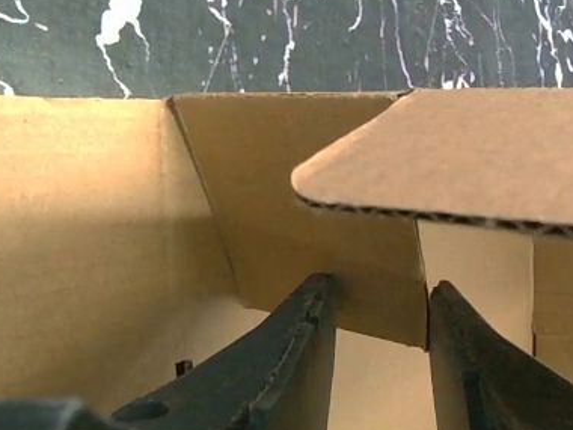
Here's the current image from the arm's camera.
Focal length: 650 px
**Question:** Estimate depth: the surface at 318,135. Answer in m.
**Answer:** 0.150 m or so.

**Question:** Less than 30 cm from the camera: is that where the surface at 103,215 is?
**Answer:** yes

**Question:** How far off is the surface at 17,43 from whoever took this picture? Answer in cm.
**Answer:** That's 20.0 cm.

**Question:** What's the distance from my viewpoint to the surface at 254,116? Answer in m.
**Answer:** Estimated at 0.165 m.

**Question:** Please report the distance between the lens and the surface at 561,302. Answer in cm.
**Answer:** Around 34.7 cm.

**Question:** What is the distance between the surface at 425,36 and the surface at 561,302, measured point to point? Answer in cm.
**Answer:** About 16.4 cm.

